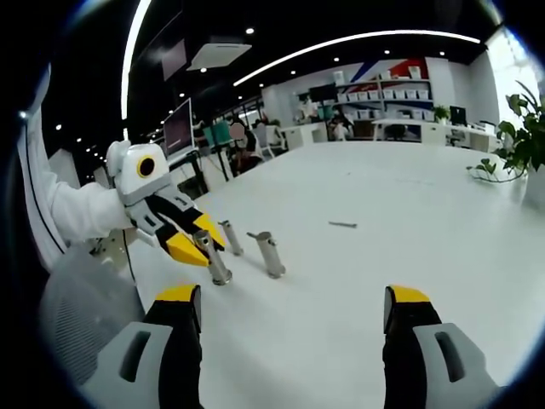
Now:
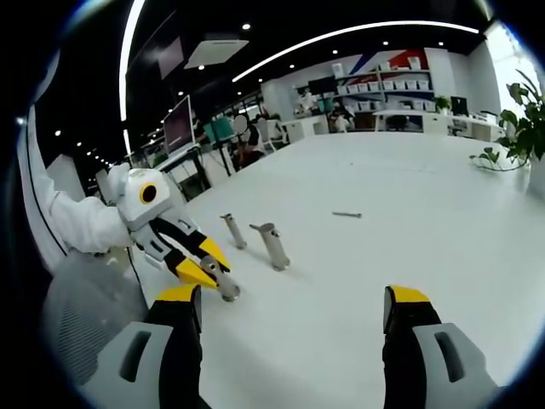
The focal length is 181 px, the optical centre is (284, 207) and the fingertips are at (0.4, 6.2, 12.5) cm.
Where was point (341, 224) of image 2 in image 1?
[337, 233]
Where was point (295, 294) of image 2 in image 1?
[291, 301]
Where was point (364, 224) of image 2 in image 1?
[360, 233]
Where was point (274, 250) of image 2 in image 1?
[270, 259]
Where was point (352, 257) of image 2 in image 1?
[347, 266]
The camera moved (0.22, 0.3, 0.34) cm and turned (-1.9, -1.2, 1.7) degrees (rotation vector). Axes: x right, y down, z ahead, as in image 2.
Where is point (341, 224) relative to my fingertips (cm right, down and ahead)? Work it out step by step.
In image 1: (337, 233)
Lens distortion: small
With the camera's turn undone = (337, 233) rotated by (1.9, 1.2, -1.7) degrees = (342, 225)
Parallax in x = 342 - 341 = 1 px, too small to triangulate
Estimated depth ~ 27.9 cm
Right of the camera ~ 9.2 cm
Down from the camera ~ 2.7 cm
From the fingertips = (right, down, depth) - fingertips = (9.2, 2.7, 27.9) - (0.4, 6.2, 12.5) = (8.8, -3.5, 15.4) cm
Would closing now pinch that exact spot? no
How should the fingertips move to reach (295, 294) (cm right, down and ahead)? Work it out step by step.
In image 1: (291, 301)
Lens distortion: small
With the camera's turn undone = (291, 301) rotated by (1.9, 1.2, -1.7) degrees = (297, 293)
Parallax in x = 297 - 295 = 2 px, too small to triangulate
Estimated depth ~ 19.0 cm
Right of the camera ~ 1.3 cm
Down from the camera ~ 9.9 cm
From the fingertips = (right, down, depth) - fingertips = (1.3, 9.9, 19.0) - (0.4, 6.2, 12.5) = (0.9, 3.7, 6.5) cm
Would closing now pinch that exact spot? no
